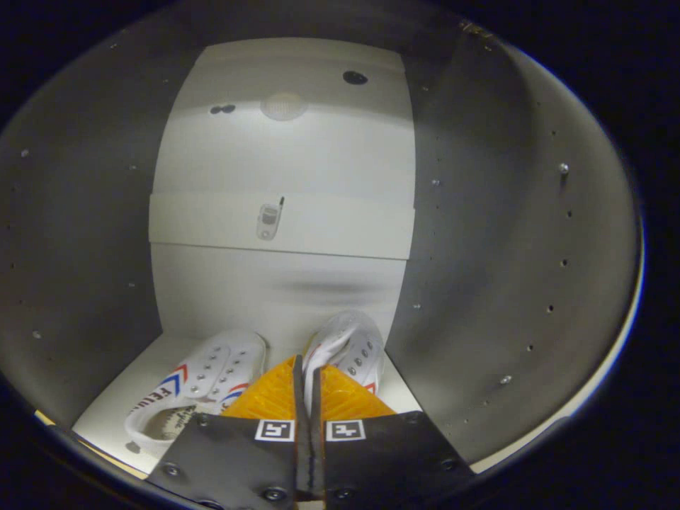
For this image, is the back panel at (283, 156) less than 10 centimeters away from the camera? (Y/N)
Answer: N
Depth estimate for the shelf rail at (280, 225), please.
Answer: The depth is 0.257 meters.
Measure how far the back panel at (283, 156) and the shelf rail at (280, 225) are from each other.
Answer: Close to 0.096 meters.
